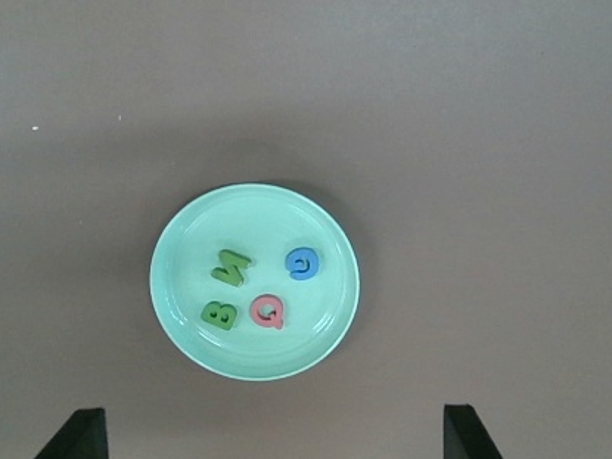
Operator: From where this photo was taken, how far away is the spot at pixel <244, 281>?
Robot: Close to 563 millimeters.
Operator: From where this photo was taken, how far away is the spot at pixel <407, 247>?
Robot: Close to 554 millimeters.
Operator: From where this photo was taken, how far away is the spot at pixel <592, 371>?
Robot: Close to 584 millimeters.
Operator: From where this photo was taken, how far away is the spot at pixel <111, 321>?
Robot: Close to 584 millimeters.
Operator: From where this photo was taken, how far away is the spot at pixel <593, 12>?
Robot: Close to 489 millimeters.
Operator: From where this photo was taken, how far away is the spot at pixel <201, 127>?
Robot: Close to 528 millimeters.
